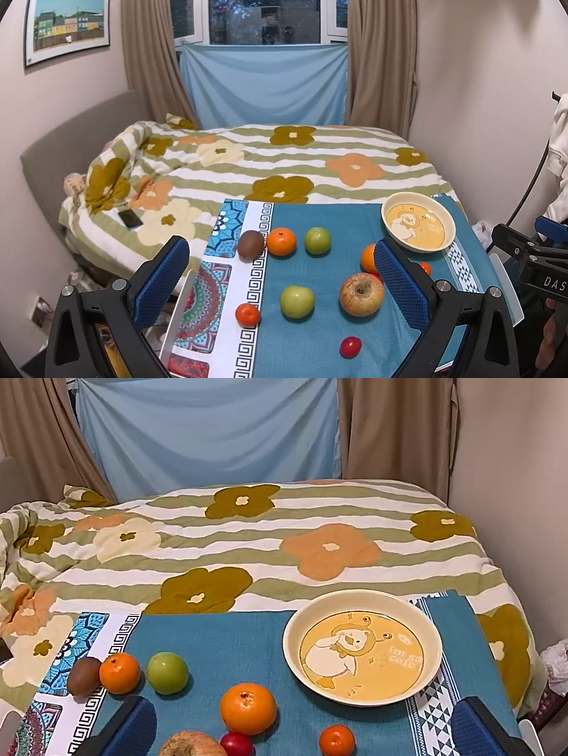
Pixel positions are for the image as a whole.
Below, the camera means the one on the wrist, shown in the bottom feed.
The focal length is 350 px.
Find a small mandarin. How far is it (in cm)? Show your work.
Location: (336, 741)
Edges: (321, 752), (353, 735)
Span in pixels = √((353 − 321)² + (752 − 735)²) = 36 px
Physical span ≈ 3.6 cm
Depth = focal length × physical span / span in pixels = 350 × 3.6 / 36 = 35.0 cm
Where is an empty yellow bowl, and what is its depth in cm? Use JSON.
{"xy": [363, 655], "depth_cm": 44.4}
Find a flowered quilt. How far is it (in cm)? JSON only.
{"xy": [243, 543], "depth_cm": 104.2}
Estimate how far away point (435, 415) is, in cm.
132.7
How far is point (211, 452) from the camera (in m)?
1.549
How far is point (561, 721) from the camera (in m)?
0.761
